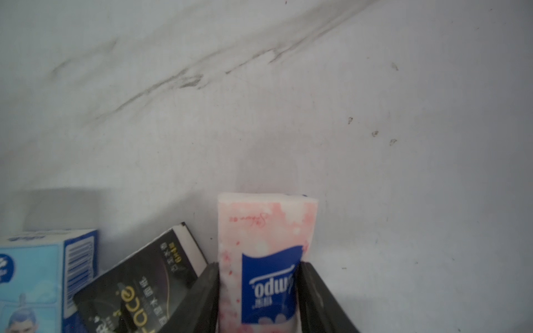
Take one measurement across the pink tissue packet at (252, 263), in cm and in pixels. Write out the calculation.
Actual span ≈ 3.6 cm
Edges: (218, 263), (299, 263)
Span in pixels = 299 − 218 = 81 px
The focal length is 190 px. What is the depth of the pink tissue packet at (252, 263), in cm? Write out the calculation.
Depth = focal length × actual span / span in pixels = 190 × 3.6 / 81 = 8.4 cm
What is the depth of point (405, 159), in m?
0.121
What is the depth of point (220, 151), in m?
0.121
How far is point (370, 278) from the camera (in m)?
0.117
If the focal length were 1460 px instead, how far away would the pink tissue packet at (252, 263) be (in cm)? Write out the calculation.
Depth = focal length × actual span / span in pixels = 1460 × 3.6 / 81 = 64.9 cm
